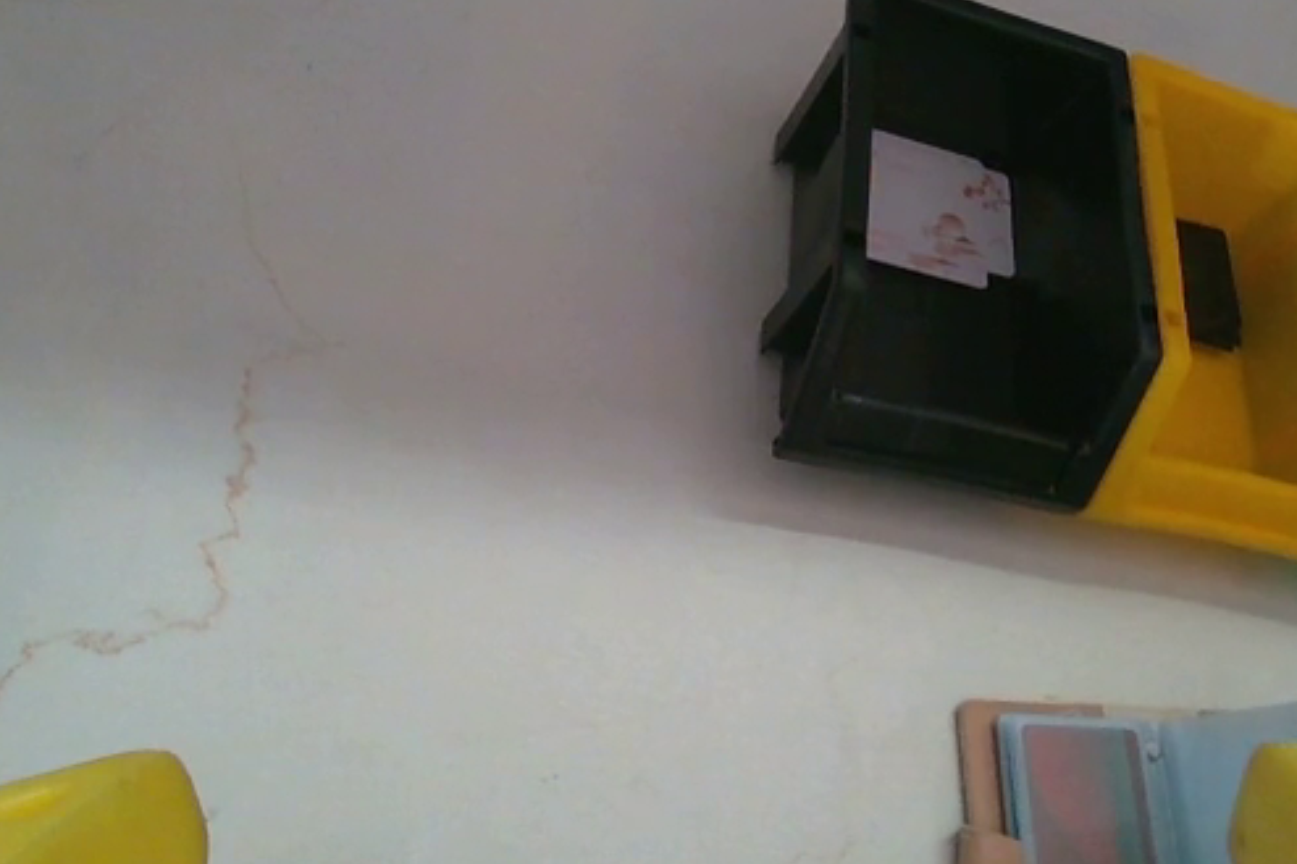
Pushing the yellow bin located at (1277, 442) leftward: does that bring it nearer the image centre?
Yes.
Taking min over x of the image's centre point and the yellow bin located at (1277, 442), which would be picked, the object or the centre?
The centre.
